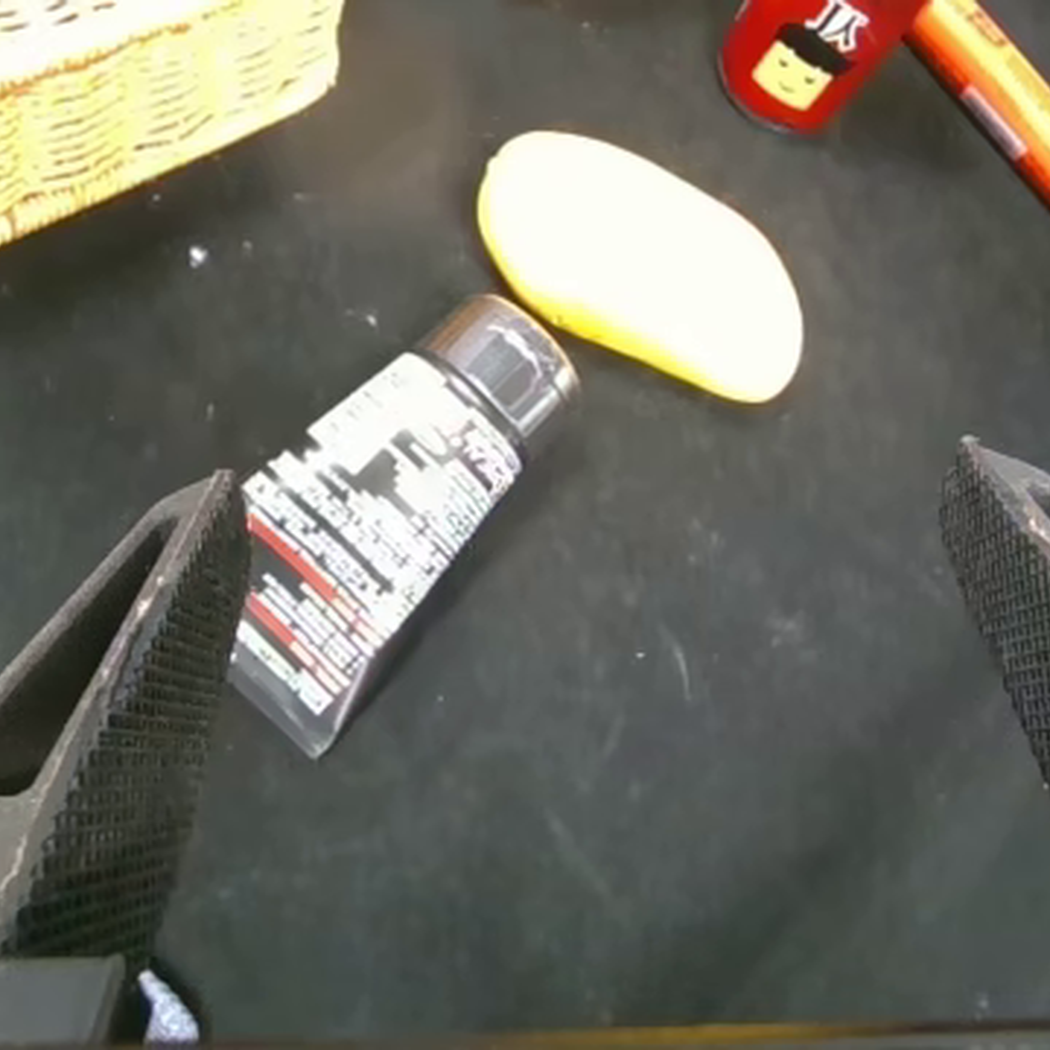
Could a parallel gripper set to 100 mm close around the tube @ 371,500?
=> Yes.
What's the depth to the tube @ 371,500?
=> 25.7 cm.
